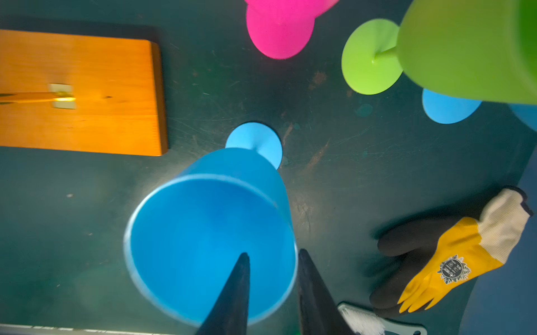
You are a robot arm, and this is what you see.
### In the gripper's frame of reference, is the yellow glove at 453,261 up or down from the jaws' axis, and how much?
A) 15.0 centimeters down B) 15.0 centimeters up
A

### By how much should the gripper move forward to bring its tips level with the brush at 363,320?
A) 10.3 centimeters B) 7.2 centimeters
A

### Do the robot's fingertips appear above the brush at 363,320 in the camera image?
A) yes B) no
A

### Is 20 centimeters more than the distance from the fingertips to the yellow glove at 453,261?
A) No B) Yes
A

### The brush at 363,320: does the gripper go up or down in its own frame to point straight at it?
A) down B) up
A

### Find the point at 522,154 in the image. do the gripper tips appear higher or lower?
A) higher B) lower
B

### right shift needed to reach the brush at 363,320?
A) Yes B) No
A

